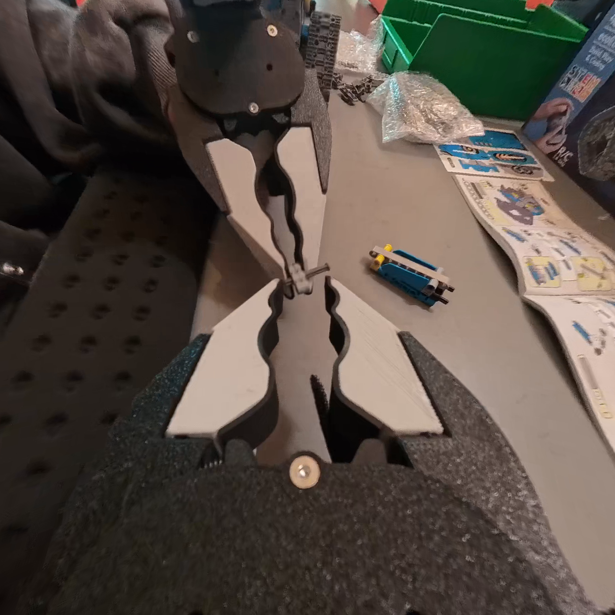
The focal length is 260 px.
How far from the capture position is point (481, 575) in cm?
3.9

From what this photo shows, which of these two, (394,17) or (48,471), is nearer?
(48,471)

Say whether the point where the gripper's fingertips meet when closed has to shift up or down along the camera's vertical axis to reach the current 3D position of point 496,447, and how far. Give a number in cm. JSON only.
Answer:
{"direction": "down", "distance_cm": 4.7}

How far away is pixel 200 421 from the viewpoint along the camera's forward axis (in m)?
0.065

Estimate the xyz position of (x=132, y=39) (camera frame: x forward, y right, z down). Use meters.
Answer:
(0.179, -0.122, -0.186)

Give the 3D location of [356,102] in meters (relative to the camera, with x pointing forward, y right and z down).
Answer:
(0.398, 0.075, -0.317)

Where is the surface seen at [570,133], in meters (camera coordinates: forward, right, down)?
(0.365, 0.372, -0.246)

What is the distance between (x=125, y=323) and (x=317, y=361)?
4.99 inches

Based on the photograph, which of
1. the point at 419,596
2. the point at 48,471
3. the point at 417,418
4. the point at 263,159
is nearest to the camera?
the point at 419,596

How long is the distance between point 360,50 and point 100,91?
0.440m

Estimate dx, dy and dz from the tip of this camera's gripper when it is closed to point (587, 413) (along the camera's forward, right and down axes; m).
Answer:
(0.045, 0.215, 0.096)

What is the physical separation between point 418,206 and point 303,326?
0.207m

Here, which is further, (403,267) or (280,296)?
(403,267)

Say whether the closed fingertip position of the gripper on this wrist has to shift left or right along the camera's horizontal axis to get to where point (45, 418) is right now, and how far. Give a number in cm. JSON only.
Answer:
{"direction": "left", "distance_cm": 13.1}

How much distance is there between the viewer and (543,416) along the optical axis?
191mm

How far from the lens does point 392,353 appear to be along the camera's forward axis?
85 millimetres

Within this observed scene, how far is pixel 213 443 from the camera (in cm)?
6.2

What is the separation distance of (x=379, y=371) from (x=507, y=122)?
587 mm

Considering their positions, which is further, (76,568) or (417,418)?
(417,418)

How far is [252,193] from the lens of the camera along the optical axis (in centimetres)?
15.4

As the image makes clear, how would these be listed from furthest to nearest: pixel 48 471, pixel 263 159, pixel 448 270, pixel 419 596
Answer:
pixel 448 270, pixel 263 159, pixel 48 471, pixel 419 596

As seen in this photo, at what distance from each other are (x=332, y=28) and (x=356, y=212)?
0.242 metres

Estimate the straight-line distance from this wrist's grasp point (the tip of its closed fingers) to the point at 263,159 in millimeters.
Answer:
96

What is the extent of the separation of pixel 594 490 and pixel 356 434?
0.724 ft

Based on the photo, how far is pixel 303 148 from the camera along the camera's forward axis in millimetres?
159

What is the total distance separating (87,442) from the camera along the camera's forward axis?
0.418ft

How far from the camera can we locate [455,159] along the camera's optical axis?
1.161 feet
